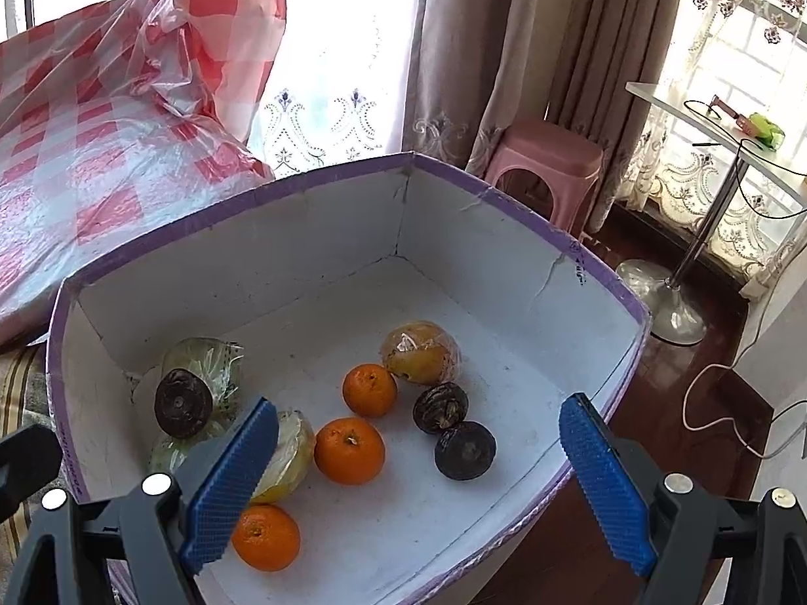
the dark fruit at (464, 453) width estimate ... 1.6 inches
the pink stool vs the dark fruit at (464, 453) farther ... the pink stool
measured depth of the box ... 13.3 inches
